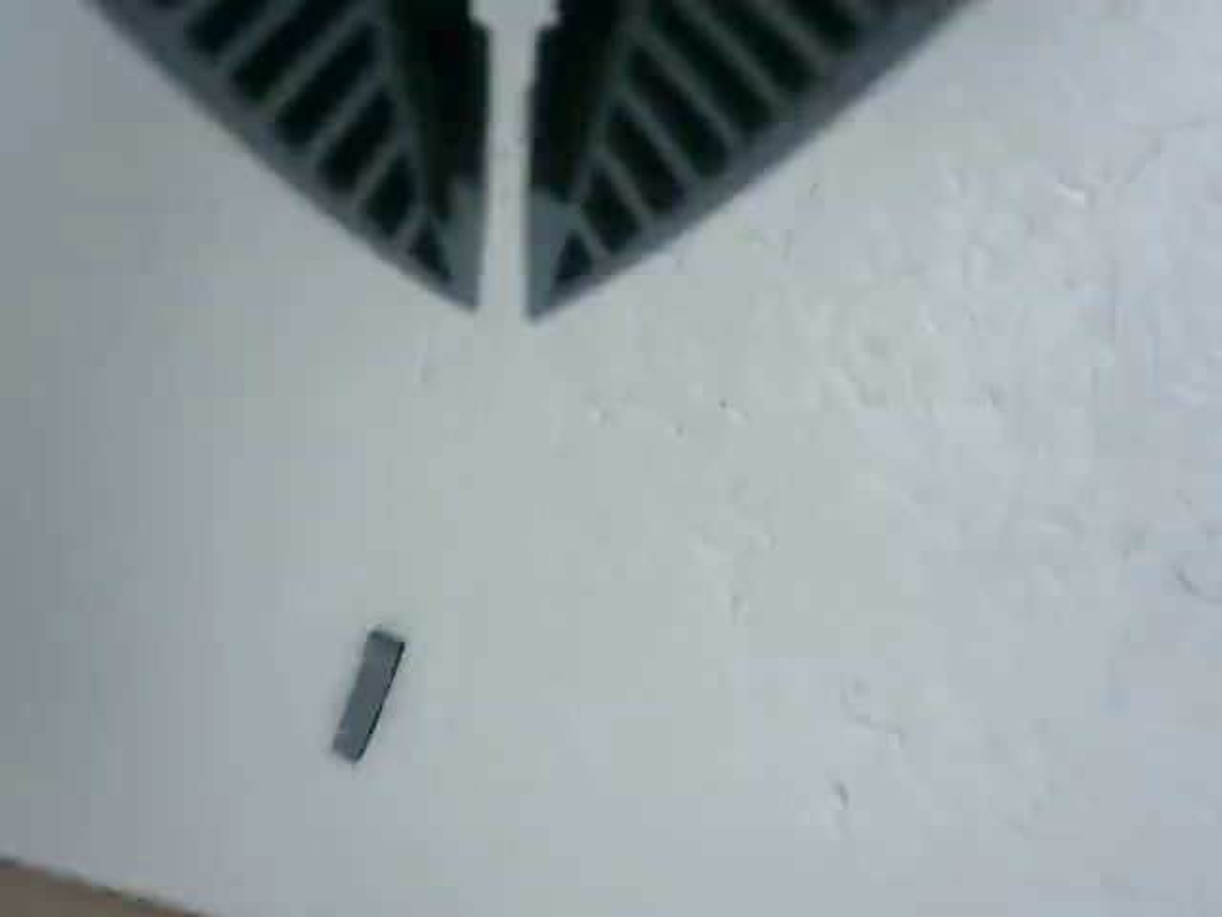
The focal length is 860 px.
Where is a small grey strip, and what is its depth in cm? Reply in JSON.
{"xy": [365, 694], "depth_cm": 31.2}
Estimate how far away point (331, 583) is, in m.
0.322
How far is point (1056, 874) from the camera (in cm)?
29.8
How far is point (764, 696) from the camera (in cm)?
31.3
